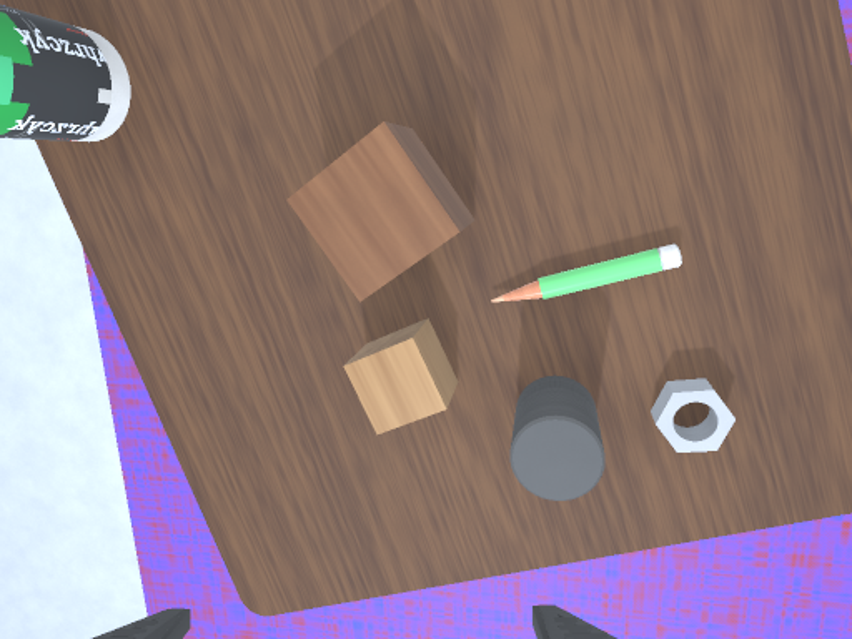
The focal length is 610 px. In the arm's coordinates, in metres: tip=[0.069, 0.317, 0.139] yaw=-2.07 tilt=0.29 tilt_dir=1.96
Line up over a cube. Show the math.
Cube: pixel (401, 376)
Where the gripper would land: (460, 377)
Gap right in the image ~ -0.024 m
Gap up in the image ~ 0.013 m
Image right, in the arm's axes = (cos(yaw), sin(yaw)) = (cos(-2.07), sin(-2.07)) = (-0.479, -0.878)
Image up, in the arm's axes = (-sin(yaw), cos(yaw)) = (0.878, -0.479)
Move = gap right * image right + gap up * image up = -0.024 * (-0.479, -0.878) + 0.013 * (0.878, -0.479) = (0.023, 0.015) m
Goal = tip + move = (0.069, 0.317) + (0.023, 0.015) = (0.092, 0.332) m
Distance to move = sqrt(0.023**2 + 0.015**2) = 0.027 m
Lined up to begin with (within 0.02 m)? 0.027 >= 0.02, so no
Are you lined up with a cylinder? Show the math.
Cylinder: pixel (556, 440)
Where the gripper would land: (460, 377)
Gap right in the image ~ 0.051 m
Gap up in the image ~ -0.006 m
Image right, in the arm's axes = (cos(yaw), sin(yaw)) = (cos(-2.07), sin(-2.07)) = (-0.479, -0.878)
Image up, in the arm's axes = (-sin(yaw), cos(yaw)) = (0.878, -0.479)
Move = gap right * image right + gap up * image up = 0.051 * (-0.479, -0.878) + (-0.006) * (0.878, -0.479) = (-0.030, -0.042) m
Goal = tip + move = (0.069, 0.317) + (-0.030, -0.042) = (0.039, 0.275) m
Distance to move = sqrt((-0.030)**2 + (-0.042)**2) = 0.052 m
Lined up (within 0.02 m)? 0.052 >= 0.02, so no
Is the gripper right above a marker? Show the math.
Marker: pixel (598, 275)
Where the gripper would land: (460, 377)
Gap right in the image ~ 0.069 m
Gap up in the image ~ 0.060 m
Image right, in the arm's axes = (cos(yaw), sin(yaw)) = (cos(-2.07), sin(-2.07)) = (-0.479, -0.878)
Image up, in the arm's axes = (-sin(yaw), cos(yaw)) = (0.878, -0.479)
Move = gap right * image right + gap up * image up = 0.069 * (-0.479, -0.878) + 0.060 * (0.878, -0.479) = (0.020, -0.089) m
Goal = tip + move = (0.069, 0.317) + (0.020, -0.089) = (0.089, 0.228) m
Distance to move = sqrt(0.020**2 + (-0.089)**2) = 0.091 m
Lined up (within 0.02 m)? 0.091 >= 0.02, so no
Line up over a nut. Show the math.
Nut: pixel (701, 431)
Where the gripper would land: (460, 377)
Gap right in the image ~ 0.124 m
Gap up in the image ~ -0.019 m
Image right, in the arm's axes = (cos(yaw), sin(yaw)) = (cos(-2.07), sin(-2.07)) = (-0.479, -0.878)
Image up, in the arm's axes = (-sin(yaw), cos(yaw)) = (0.878, -0.479)
Move = gap right * image right + gap up * image up = 0.124 * (-0.479, -0.878) + (-0.019) * (0.878, -0.479) = (-0.076, -0.100) m
Goal = tip + move = (0.069, 0.317) + (-0.076, -0.100) = (-0.007, 0.217) m
Distance to move = sqrt((-0.076)**2 + (-0.100)**2) = 0.126 m
Lined up to begin with (within 0.02 m)? 0.126 >= 0.02, so no
